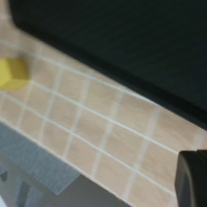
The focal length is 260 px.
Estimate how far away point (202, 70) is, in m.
0.25
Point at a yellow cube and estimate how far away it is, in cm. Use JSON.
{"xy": [10, 73], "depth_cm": 36.4}
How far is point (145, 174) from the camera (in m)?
0.28
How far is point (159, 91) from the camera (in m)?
0.27
